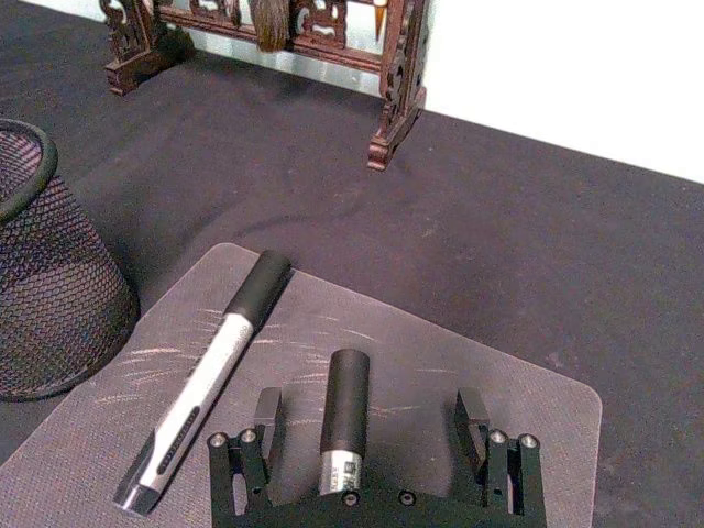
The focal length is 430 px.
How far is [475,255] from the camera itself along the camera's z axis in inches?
10.65

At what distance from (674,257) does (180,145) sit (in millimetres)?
358

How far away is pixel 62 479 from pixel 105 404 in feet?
0.11

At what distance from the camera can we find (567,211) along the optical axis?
0.30m

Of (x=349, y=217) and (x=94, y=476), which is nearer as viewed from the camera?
(x=94, y=476)

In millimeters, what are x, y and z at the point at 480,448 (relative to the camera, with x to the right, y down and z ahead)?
(42, 60, 139)

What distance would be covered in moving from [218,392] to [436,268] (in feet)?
0.46

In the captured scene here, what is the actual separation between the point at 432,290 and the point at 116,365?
17.2 cm

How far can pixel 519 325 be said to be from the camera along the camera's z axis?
0.24m

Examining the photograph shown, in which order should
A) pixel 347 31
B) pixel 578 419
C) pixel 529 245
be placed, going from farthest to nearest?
pixel 347 31 → pixel 529 245 → pixel 578 419

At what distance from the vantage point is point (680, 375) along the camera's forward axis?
221mm

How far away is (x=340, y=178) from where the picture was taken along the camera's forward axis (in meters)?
0.32

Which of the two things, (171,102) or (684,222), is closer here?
(684,222)

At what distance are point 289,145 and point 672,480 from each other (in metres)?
0.31

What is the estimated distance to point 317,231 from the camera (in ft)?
0.92

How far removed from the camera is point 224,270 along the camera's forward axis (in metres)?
0.26

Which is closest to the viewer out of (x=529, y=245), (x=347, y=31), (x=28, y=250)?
(x=28, y=250)

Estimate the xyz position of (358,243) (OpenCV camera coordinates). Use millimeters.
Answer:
(5, -13, 274)

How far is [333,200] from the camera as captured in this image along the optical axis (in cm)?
30.0

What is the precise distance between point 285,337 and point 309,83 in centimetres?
27.8

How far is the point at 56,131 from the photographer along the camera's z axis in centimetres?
34.8

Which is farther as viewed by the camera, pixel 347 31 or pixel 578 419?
pixel 347 31

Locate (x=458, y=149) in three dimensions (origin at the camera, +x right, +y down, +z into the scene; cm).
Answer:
(8.7, -9.2, 34.6)
